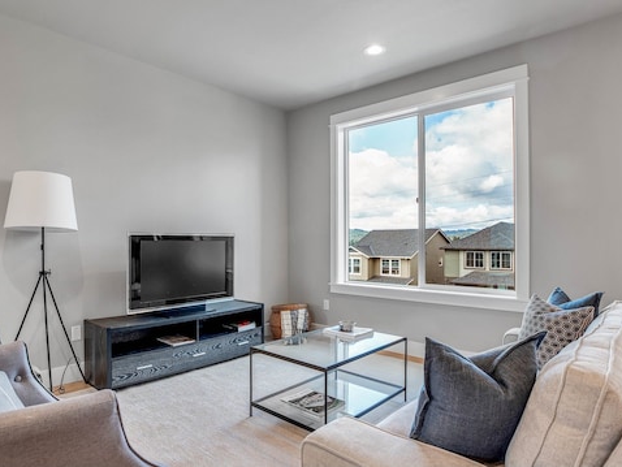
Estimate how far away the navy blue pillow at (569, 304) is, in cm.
205.1
